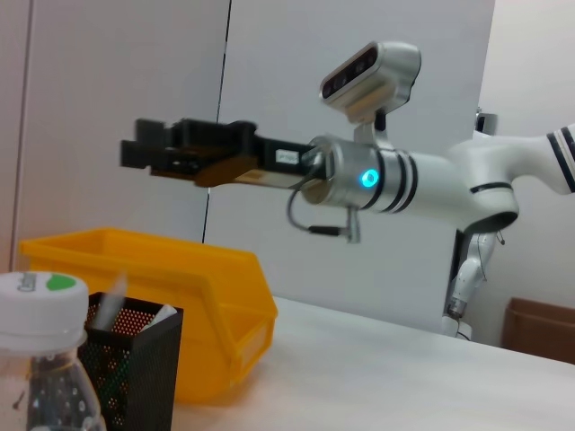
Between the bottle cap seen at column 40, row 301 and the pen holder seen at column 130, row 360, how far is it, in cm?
17.4 cm
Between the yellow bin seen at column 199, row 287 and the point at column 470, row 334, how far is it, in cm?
236.7 cm
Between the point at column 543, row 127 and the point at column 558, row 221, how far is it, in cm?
44.4 cm
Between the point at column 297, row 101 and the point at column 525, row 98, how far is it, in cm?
199.7 cm
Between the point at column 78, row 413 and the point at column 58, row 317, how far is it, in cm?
3.3 cm
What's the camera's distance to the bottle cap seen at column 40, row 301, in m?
0.164 m
